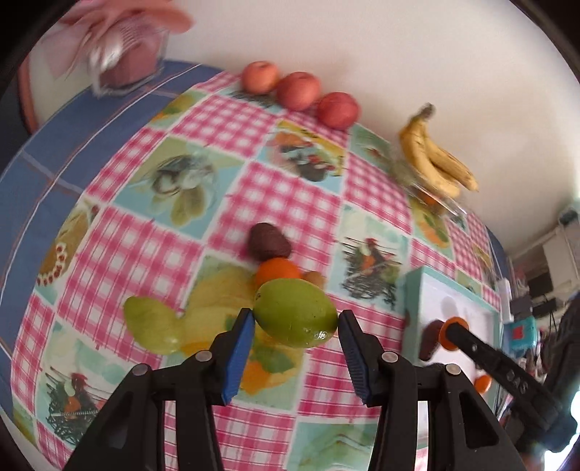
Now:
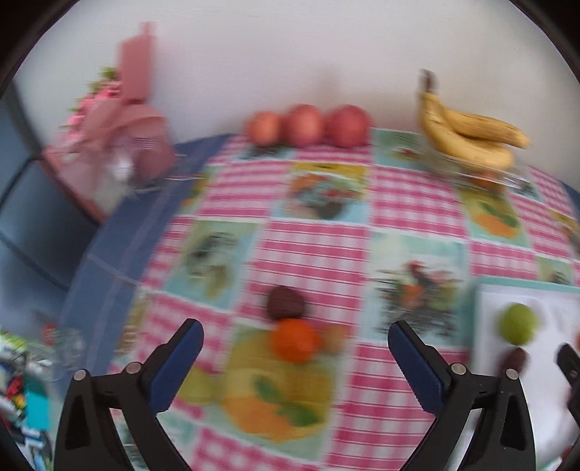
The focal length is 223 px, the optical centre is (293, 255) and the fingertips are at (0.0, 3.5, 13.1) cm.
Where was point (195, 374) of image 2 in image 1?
[152, 310]
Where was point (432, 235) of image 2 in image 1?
[387, 223]
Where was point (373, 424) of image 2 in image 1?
[339, 370]
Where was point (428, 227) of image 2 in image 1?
[385, 216]
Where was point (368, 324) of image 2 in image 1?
[334, 279]
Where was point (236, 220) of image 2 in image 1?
[217, 150]
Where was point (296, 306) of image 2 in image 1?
[286, 247]
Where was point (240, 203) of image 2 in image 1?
[223, 135]
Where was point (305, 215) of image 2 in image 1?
[288, 169]
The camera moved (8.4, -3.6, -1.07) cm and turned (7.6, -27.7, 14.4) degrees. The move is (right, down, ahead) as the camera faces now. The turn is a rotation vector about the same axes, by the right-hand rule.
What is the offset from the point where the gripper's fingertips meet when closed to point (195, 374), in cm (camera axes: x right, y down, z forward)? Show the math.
Match in image 1: (152, 310)
Lens distortion: noticeable, but triangulation still works here
Corrected for the turn = (152, 310) rotated by (-7.6, 27.7, -14.4) degrees = (290, 350)
Parallax in x = 290 - 195 = 95 px
Pixels from centre = 290 - 293 = -3 px
Depth = (focal length × move right - pixels from centre × move ahead) / parallax = (223 × 8.4 - (-3) × (-1.07)) / 95 = (1873.2 - 3.21) / 95 = 1869.99 / 95 = 19.7 cm
Right of the camera ≈ -10.5 cm
Down from the camera ≈ 12.8 cm
From the fingertips = (right, down, depth) - fingertips = (-10.5, 12.8, 19.7) - (0.0, 3.5, 13.1) = (-10.5, 9.3, 6.6) cm
Would the fingertips close on that exact spot? no
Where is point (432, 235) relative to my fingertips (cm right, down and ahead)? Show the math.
Match in image 1: (387, 223)
Lens distortion: too large to triangulate
Estimated depth ≈ 21.6 cm
Right of the camera ≈ 15.6 cm
Down from the camera ≈ -2.2 cm
From the fingertips = (right, down, depth) - fingertips = (15.6, -2.2, 21.6) - (0.0, 3.5, 13.1) = (15.6, -5.7, 8.5) cm
Would the fingertips close on that exact spot? no
